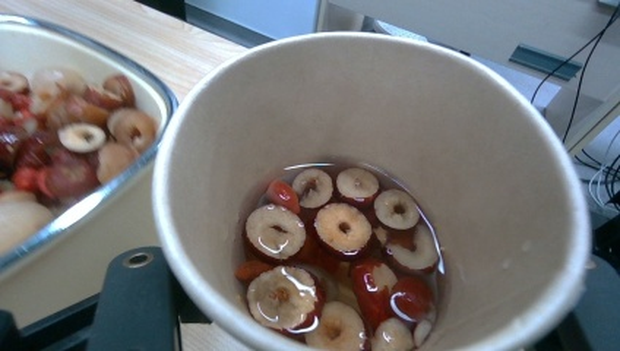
How much farther the spot at pixel (130, 43) is than the spot at pixel (16, 198) from the camera: 299mm.
How much farther the spot at pixel (582, 43) is than the spot at pixel (100, 125) from the camera: 935mm.
How much farther the spot at pixel (573, 114) is than the spot at pixel (18, 97) from the camera: 1103mm.
The spot at pixel (40, 205) appears at a camera distance of 105mm.
Measured in 3D, the distance from the spot at pixel (582, 43) to the spot at pixel (40, 205) is 1462mm.
